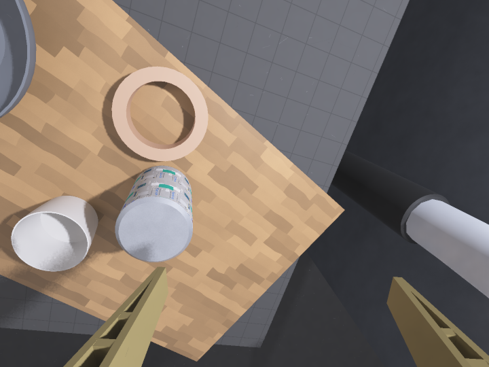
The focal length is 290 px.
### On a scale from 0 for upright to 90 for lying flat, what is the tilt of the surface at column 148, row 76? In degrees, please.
90°

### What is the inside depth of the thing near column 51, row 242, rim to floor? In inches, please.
2.1 inches

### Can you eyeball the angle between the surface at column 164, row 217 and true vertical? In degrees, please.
90°

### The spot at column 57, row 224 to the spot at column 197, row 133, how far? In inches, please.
8.6 inches

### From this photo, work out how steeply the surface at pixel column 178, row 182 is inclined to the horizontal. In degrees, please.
90°

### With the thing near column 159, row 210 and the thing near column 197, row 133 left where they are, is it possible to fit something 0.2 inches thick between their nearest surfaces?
Yes

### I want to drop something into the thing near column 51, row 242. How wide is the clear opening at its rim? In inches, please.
2.9 inches

